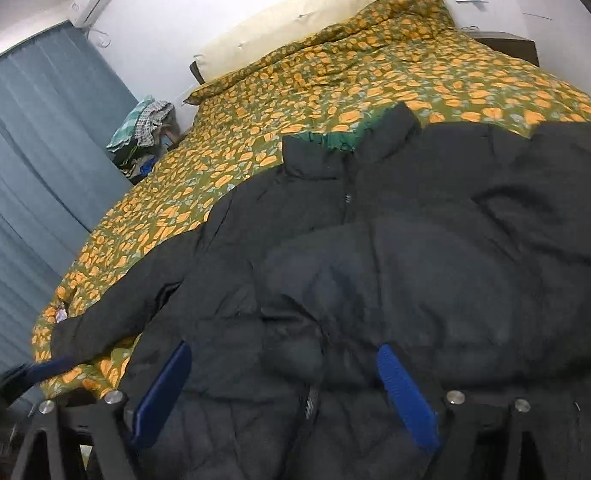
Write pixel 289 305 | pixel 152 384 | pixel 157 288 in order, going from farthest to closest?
pixel 157 288
pixel 289 305
pixel 152 384

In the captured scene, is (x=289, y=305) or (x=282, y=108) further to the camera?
(x=282, y=108)

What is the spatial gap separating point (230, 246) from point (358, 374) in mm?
201

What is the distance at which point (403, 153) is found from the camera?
282 millimetres

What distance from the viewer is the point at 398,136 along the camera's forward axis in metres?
0.303

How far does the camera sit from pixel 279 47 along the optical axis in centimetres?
123.4

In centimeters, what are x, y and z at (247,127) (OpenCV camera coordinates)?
(-16.2, -39.9, 86.2)

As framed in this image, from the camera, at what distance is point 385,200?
0.818 feet

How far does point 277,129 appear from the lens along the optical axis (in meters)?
0.680

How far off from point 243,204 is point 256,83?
1231 mm

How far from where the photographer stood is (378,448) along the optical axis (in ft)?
0.315

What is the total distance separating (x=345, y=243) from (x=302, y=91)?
0.944 meters

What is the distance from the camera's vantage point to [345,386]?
13.9 centimetres

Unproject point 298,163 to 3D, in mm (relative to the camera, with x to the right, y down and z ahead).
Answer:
(5, -110, 366)

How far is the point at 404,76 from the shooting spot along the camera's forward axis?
0.597m

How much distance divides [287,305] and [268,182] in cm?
22.2

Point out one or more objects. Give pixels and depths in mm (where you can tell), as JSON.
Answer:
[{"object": "outstretched sleeve", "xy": [125, 306], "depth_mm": 334}, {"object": "folded sleeve", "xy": [566, 207]}]

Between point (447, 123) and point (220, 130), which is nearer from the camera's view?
point (447, 123)
